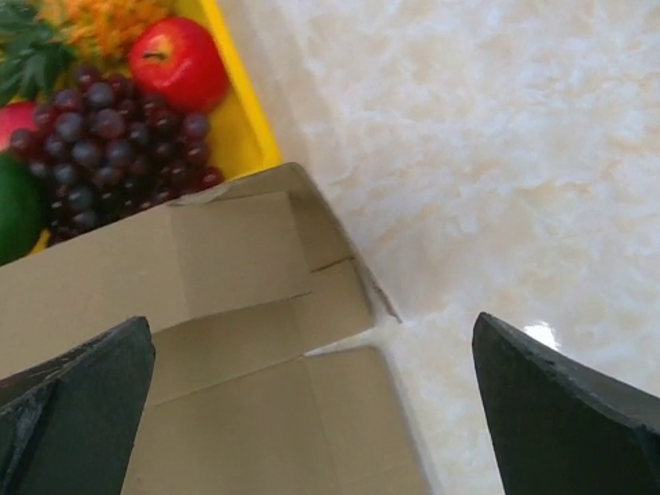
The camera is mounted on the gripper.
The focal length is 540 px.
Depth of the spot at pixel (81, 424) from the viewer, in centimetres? 10.2 centimetres, roughly.
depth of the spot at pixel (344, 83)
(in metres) Approximately 0.453 metres.
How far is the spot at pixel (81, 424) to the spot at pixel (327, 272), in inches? 12.6 inches or so.
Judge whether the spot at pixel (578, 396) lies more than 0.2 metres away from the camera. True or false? false
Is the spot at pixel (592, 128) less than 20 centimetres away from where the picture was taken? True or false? false
